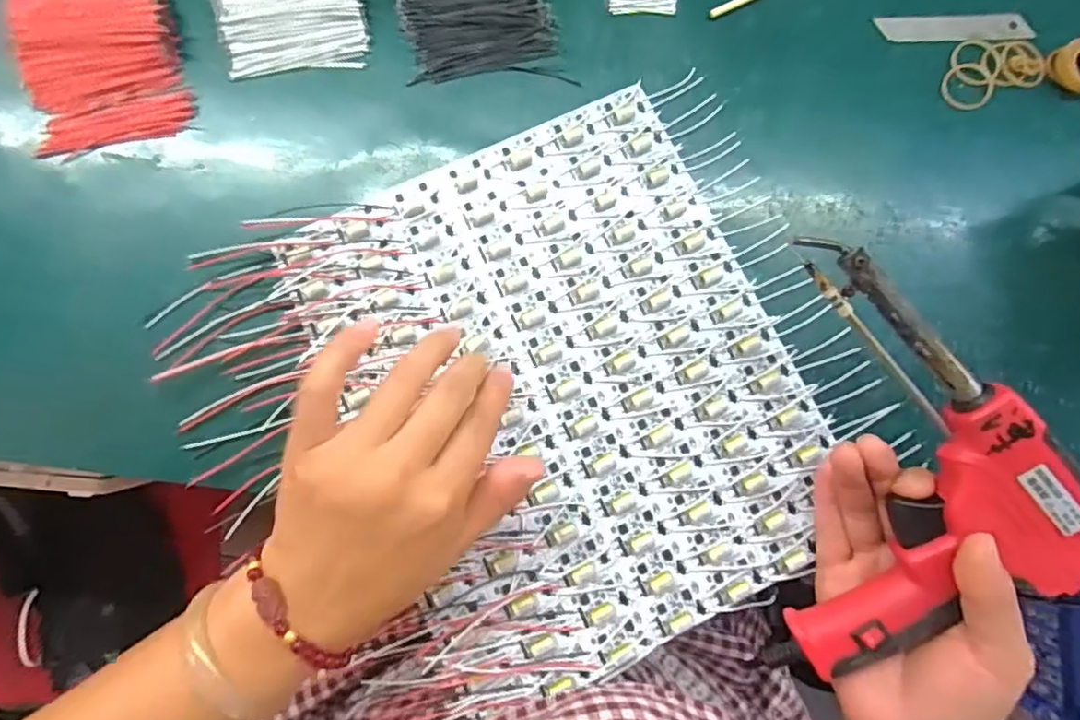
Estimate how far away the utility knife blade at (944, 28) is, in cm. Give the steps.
Endpoints: (877, 31), (1030, 26)
True size ~ 9.9 cm
Apparent size = sqrt((1030 - 877)**2 + (31 - 26)**2) = 153 px
Focal length ~ 610 px
Distance from the camera = focal length * true size / apparent size = 610 * 9.9 / 153 = 39.5 cm
